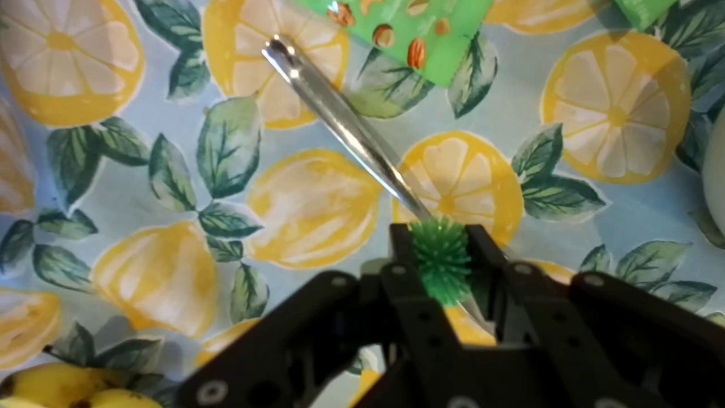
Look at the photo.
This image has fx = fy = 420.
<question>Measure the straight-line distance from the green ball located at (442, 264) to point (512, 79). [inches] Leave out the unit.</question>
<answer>4.4</answer>
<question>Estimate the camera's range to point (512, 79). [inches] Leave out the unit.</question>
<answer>8.3</answer>
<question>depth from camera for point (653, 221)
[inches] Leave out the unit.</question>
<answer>9.0</answer>
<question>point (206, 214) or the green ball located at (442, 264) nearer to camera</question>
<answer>green ball located at (442, 264)</answer>
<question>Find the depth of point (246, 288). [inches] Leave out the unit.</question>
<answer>9.8</answer>
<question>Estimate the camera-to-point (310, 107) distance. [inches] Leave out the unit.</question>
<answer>8.6</answer>
